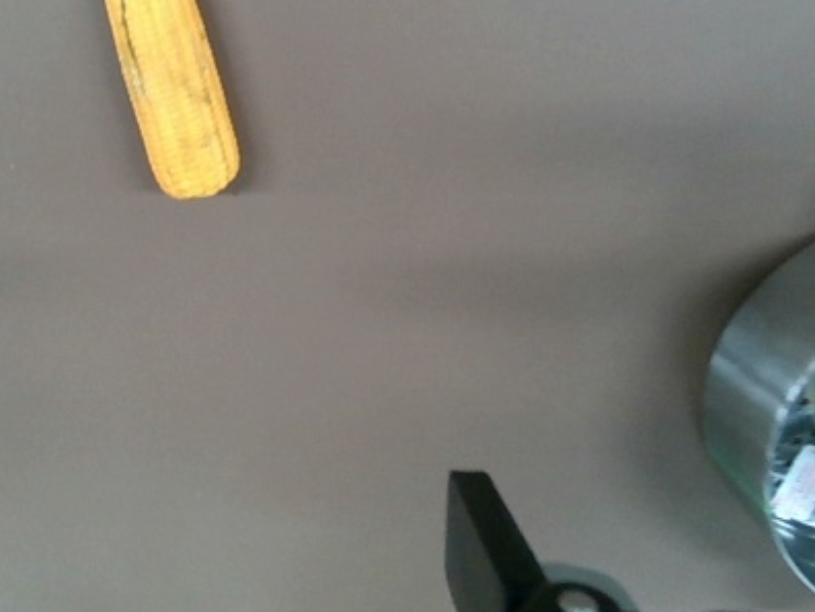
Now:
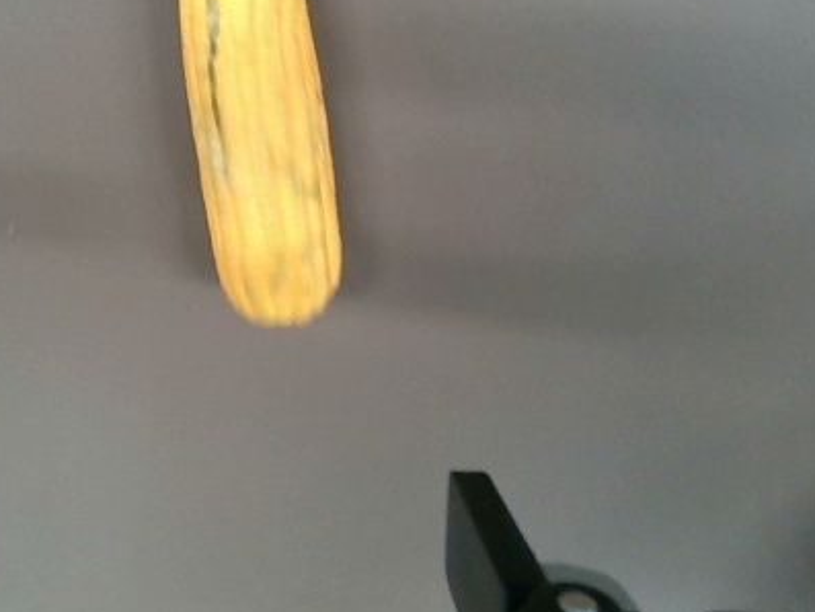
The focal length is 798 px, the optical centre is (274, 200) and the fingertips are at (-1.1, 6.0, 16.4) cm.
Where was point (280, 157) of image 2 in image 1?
[177, 75]
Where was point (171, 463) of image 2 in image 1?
[142, 339]
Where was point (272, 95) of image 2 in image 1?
[166, 33]
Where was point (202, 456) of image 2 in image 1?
[165, 331]
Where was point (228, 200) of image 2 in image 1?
[146, 107]
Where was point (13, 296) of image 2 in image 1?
[13, 217]
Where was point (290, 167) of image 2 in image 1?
[185, 82]
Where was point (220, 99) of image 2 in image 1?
[132, 39]
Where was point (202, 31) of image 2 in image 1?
out of view
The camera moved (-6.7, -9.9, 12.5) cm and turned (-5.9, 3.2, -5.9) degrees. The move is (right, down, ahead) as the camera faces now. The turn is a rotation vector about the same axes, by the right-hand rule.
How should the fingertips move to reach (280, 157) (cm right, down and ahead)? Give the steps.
Same point in image 1: (177, 75)
Lens distortion: small
Corrected for the turn = (177, 75) rotated by (5.9, -3.2, 5.9) degrees = (147, -24)
Disparity in y = -24 − 157 = -181 px
Pixels from centre = -24 − 200 = -224 px
Depth = (focal length × move down − pixels from centre × move ahead) ÷ disparity = (798 × (-9.9) − (-224) × 12.5) ÷ (-181) = (-7900.2 − (-2800)) ÷ (-181) = -5100.2 ÷ (-181) = 28.2 cm
Right of the camera = (x − centre x) × depth ÷ focal length = (280 − 274) × 28.2 ÷ 798 = 0.2 cm
Down from the camera = (y − centre y) × depth ÷ focal length = (157 − 200) × 28.2 ÷ 798 = -1.5 cm
From the fingertips = (right, down, depth) − fingertips = (0.2, -1.5, 28.2) − (-1.1, 6.0, 16.4) = (1.3, -7.5, 11.8) cm
Between the fingers? no
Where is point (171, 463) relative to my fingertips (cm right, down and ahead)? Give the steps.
Same point in image 1: (142, 339)
Lens distortion: small
Corrected for the turn = (142, 339) rotated by (5.9, -3.2, 5.9) degrees = (88, 240)
Disparity in y = 240 − 463 = -223 px
Pixels from centre = 240 − 200 = 40 px
Depth = (focal length × move down − pixels from centre × move ahead) ÷ disparity = (798 × (-9.9) − 40 × 12.5) ÷ (-223) = (-7900.2 − 500) ÷ (-223) = -8400.2 ÷ (-223) = 37.7 cm
Right of the camera = (x − centre x) × depth ÷ focal length = (171 − 274) × 37.7 ÷ 798 = -4.9 cm
Down from the camera = (y − centre y) × depth ÷ focal length = (463 − 200) × 37.7 ÷ 798 = 12.4 cm
From the fingertips = (right, down, depth) − fingertips = (-4.9, 12.4, 37.7) − (-1.1, 6.0, 16.4) = (-3.8, 6.4, 21.3) cm
Between the fingers? no
